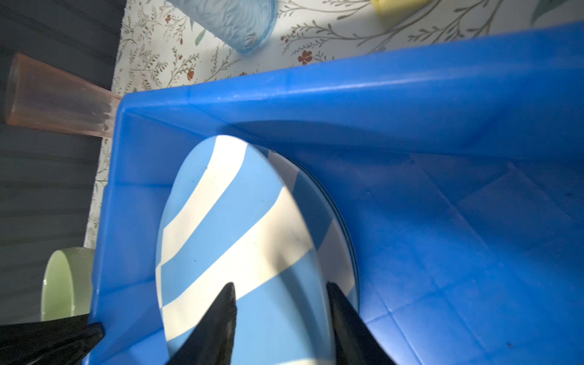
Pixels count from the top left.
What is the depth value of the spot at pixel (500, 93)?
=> 6.3 centimetres.
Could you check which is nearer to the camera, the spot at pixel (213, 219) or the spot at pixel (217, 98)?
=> The spot at pixel (217, 98).
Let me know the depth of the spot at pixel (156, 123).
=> 18.8 centimetres.
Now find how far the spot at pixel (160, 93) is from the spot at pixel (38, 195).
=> 52.0 centimetres.
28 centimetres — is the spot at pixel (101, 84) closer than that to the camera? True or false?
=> False.
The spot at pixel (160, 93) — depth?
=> 14.6 centimetres.
